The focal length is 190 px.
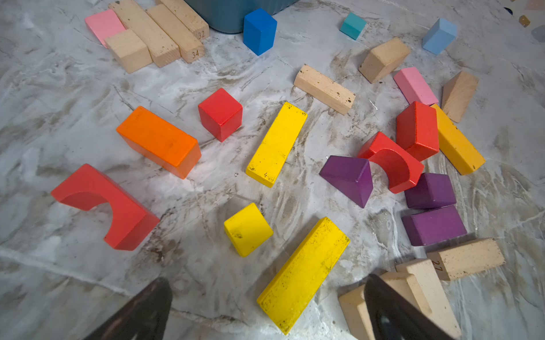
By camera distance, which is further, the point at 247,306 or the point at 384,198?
the point at 384,198

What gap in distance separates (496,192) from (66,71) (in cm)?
49.9

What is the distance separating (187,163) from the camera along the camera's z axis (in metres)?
0.162

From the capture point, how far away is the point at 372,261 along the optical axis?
0.604ft

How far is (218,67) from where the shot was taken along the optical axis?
0.746 feet

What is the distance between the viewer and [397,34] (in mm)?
330

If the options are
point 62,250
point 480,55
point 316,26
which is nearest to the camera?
point 62,250

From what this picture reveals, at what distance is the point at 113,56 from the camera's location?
19.3 cm

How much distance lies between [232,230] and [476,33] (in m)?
0.557

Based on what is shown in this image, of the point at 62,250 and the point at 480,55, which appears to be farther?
the point at 480,55

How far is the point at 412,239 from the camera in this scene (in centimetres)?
19.7

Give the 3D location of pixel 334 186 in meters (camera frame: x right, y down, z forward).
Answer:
(0.064, 0.017, 0.204)

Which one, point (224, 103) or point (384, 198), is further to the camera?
point (384, 198)

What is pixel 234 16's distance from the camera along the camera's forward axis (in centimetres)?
22.4

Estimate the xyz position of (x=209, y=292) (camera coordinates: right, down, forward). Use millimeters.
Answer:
(-49, 89, 147)

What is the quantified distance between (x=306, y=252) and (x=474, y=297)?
18.1cm

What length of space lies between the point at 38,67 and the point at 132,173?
0.142m

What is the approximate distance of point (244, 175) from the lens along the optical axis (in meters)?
0.188

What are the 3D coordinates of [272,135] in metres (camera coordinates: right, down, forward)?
(0.000, -0.031, 0.193)

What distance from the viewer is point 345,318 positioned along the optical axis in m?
0.160

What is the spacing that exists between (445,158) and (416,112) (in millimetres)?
76

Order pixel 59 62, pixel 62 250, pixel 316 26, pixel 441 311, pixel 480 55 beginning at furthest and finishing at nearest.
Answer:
1. pixel 480 55
2. pixel 316 26
3. pixel 59 62
4. pixel 441 311
5. pixel 62 250

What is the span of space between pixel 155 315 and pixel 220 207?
97mm
